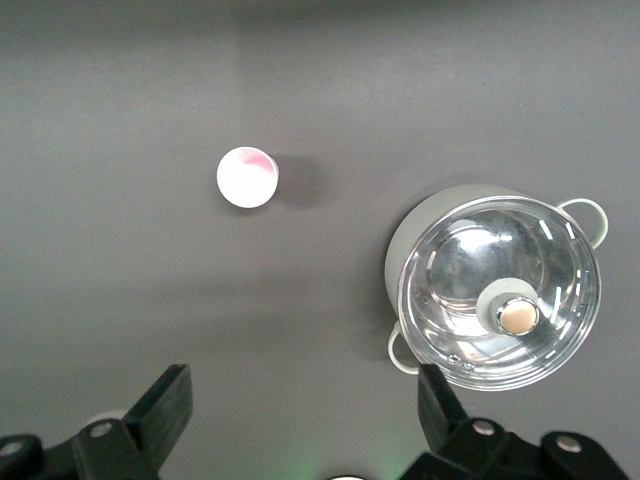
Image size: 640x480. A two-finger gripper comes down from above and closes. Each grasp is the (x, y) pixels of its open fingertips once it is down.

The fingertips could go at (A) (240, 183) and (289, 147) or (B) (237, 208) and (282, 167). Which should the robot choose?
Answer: B

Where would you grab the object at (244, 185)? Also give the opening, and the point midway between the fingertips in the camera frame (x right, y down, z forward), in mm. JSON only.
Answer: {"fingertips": [[242, 144], [260, 208]], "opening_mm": 90, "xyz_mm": [-98, -89, 535]}

